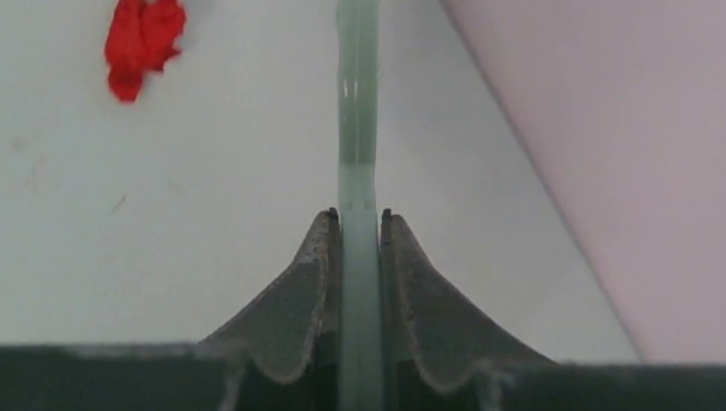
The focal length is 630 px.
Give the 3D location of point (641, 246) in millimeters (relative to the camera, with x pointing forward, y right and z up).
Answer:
(469, 208, -30)

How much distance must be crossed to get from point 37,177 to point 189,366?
0.282 metres

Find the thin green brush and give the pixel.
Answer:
[359, 96]

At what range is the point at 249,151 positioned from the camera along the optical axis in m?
0.340

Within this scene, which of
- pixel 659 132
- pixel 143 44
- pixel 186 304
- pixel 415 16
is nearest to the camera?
pixel 143 44

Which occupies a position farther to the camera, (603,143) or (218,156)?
(603,143)

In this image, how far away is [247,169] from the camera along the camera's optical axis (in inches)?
13.39

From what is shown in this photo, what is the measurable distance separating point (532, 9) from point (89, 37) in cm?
24.5

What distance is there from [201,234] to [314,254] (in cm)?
22.6

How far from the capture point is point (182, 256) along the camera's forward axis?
324 mm

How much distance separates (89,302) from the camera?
0.983 ft

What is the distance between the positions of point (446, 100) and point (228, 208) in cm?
16.9

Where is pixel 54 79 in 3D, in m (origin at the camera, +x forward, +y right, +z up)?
(0.280, -0.140, 0.057)

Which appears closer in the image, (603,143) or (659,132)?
(659,132)

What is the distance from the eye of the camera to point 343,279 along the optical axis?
0.104m

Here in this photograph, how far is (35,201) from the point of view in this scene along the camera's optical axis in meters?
0.281

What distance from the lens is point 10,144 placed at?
0.894 ft

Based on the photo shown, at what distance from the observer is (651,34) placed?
1.059ft
